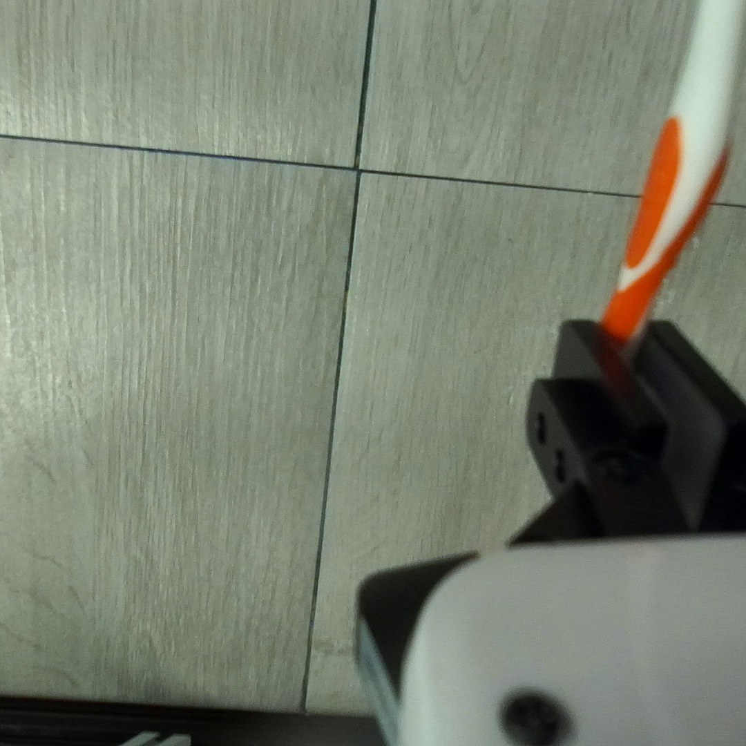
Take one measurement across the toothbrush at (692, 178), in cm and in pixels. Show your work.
Physical span ~ 1.1 cm
Edge pixels: (650, 165), (718, 186)
Span in the image = sqrt((718 - 650)**2 + (186 - 165)**2) = 71 px
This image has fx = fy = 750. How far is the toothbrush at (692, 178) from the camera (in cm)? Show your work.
Distance from the camera = focal length * physical span / span in the image = 750 * 1.1 / 71 = 11.6 cm
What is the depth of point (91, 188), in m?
0.324
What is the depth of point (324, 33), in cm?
30.3
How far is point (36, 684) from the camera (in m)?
0.420
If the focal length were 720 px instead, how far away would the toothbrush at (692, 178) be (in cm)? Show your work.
Distance from the camera = focal length * physical span / span in the image = 720 * 1.1 / 71 = 11.2 cm
